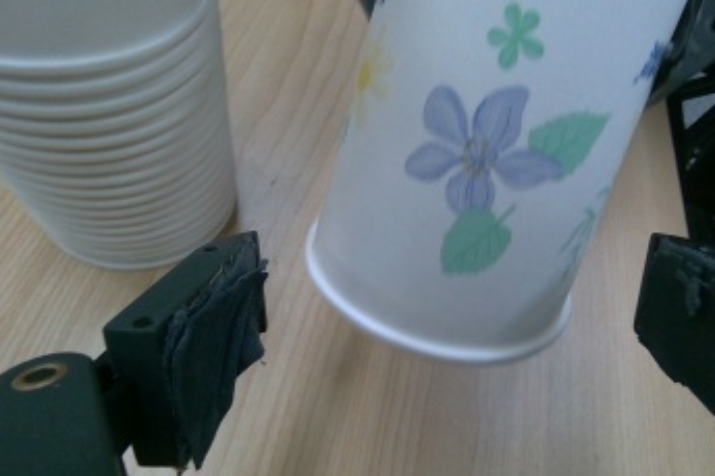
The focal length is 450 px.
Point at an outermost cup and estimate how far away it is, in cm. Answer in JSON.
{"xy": [504, 82], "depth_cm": 7.2}
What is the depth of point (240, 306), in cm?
7.8
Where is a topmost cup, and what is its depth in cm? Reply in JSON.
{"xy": [55, 38], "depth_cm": 8.8}
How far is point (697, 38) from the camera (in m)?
0.078
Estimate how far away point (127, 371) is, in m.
0.062
